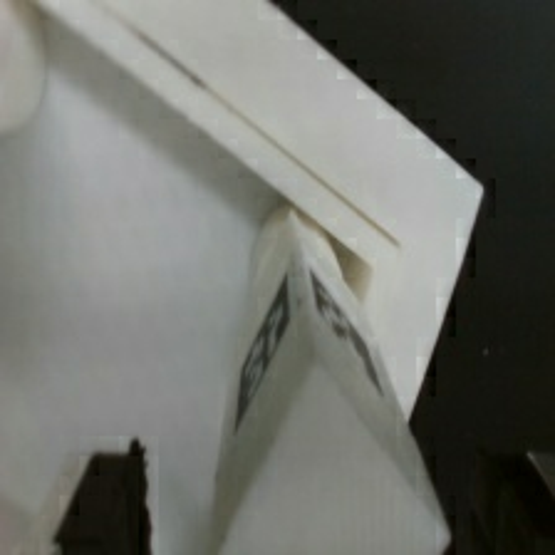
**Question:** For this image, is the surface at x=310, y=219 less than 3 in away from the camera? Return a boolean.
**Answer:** False

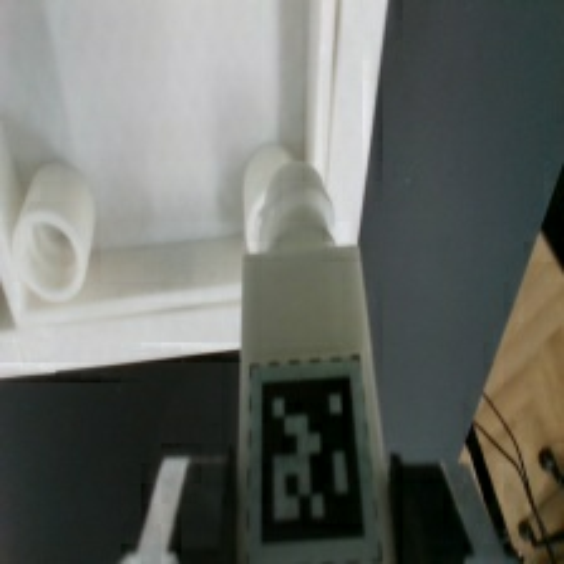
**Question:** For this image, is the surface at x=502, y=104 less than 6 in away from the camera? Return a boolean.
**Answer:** False

